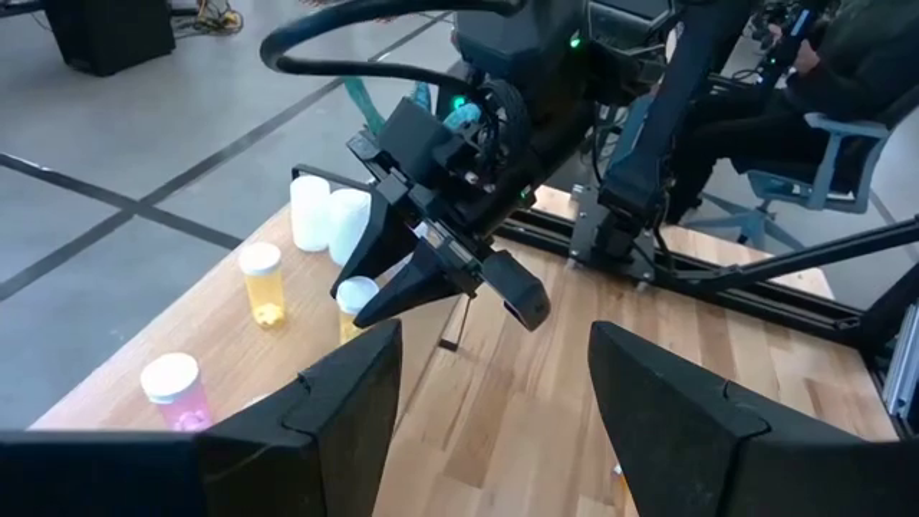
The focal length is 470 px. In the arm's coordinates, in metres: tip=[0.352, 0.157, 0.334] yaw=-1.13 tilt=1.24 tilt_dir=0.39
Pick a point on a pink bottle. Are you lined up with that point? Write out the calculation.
Pink bottle: at (170, 375)
Going straight down, the gripper lands: below the picture
Offset right in the picture ~ -0.147 m
Offset up in the picture ~ 0.077 m
Picture right, in the arm's axes = (cos(yaw), sin(yaw)) = (cos(-1.13), sin(-1.13)) = (0.427, -0.904)
Picture up, in the arm's axes = (-sin(yaw), cos(yaw)) = (0.904, 0.427)
Move = offset right * picture right + offset up * picture up = -0.147 * (0.427, -0.904) + 0.077 * (0.904, 0.427) = (0.007, 0.166) m
Target = tip + move = (0.352, 0.157) + (0.007, 0.166) = (0.359, 0.323) m
Length of the move = sqrt(0.007**2 + 0.166**2) = 0.166 m
Lined up (within 0.02 m)? 0.166 >= 0.02, so no
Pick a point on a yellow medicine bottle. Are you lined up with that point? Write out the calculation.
Yellow medicine bottle: at (260, 256)
Going straight down, the gripper lands: below the picture
Offset right in the picture ~ -0.133 m
Offset up in the picture ~ 0.178 m
Picture right, in the arm's axes = (cos(yaw), sin(yaw)) = (cos(-1.13), sin(-1.13)) = (0.427, -0.904)
Picture up, in the arm's axes = (-sin(yaw), cos(yaw)) = (0.904, 0.427)
Move = offset right * picture right + offset up * picture up = -0.133 * (0.427, -0.904) + 0.178 * (0.904, 0.427) = (0.104, 0.196) m
Target = tip + move = (0.352, 0.157) + (0.104, 0.196) = (0.456, 0.353) m
Length of the move = sqrt(0.104**2 + 0.196**2) = 0.222 m
Lined up (within 0.02 m)? 0.222 >= 0.02, so no
